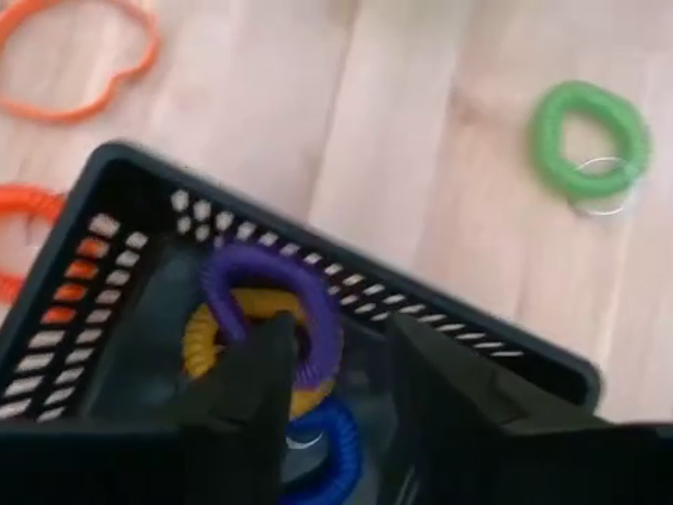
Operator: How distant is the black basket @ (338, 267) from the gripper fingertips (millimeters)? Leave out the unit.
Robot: 28
